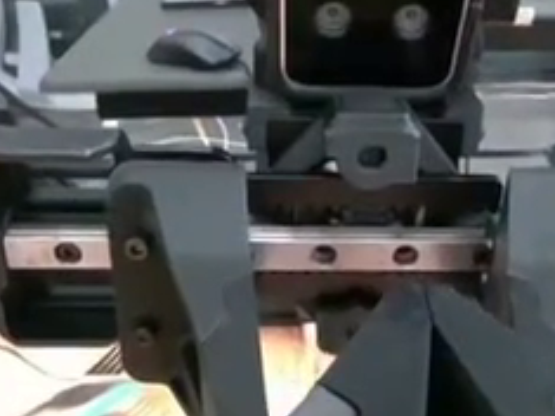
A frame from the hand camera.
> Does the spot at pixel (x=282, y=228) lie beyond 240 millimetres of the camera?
no
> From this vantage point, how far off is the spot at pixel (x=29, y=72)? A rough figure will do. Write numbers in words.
two thousand one hundred fifty-six millimetres
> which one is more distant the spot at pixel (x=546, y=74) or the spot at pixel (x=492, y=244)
the spot at pixel (x=546, y=74)
